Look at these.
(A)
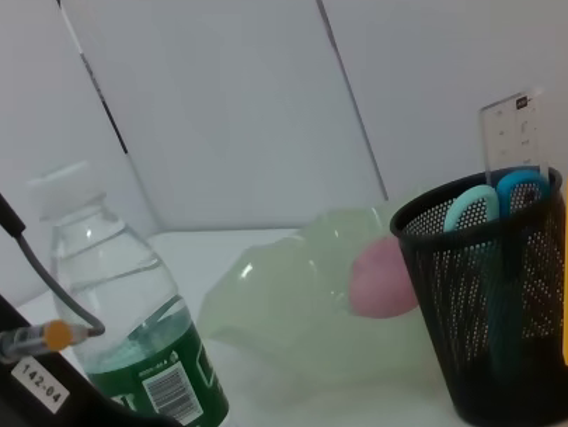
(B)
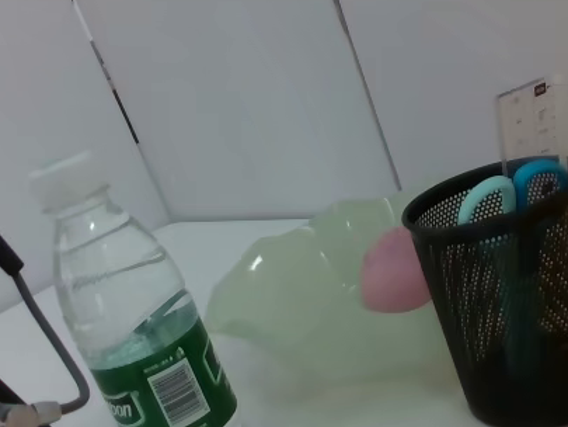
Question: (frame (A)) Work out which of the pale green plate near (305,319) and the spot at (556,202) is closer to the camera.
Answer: The spot at (556,202) sits closer.

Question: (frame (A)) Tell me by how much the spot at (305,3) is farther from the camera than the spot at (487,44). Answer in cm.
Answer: It's 11.3 centimetres deeper.

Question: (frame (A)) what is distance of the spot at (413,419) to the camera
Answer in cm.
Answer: 43.1 centimetres from the camera.

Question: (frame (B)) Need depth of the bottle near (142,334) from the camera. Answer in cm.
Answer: Somewhere near 40.7 centimetres.

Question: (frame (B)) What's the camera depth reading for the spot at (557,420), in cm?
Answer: I'd estimate 36.6 centimetres.

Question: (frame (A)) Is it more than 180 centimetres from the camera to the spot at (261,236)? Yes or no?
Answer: no

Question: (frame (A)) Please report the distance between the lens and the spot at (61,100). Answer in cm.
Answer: 98.9 centimetres from the camera.

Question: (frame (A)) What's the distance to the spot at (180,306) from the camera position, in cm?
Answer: Somewhere near 44.0 centimetres.

